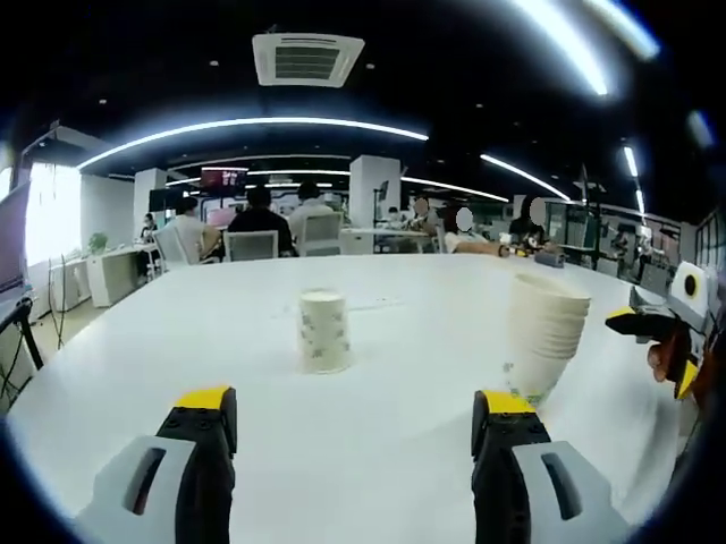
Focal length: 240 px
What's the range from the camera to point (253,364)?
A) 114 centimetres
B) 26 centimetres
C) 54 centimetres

B) 26 centimetres

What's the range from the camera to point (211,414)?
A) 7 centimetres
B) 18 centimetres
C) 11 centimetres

A) 7 centimetres

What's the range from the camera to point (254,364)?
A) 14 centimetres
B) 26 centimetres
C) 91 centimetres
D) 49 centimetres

B) 26 centimetres

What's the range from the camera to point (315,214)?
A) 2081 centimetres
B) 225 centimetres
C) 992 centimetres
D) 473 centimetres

B) 225 centimetres

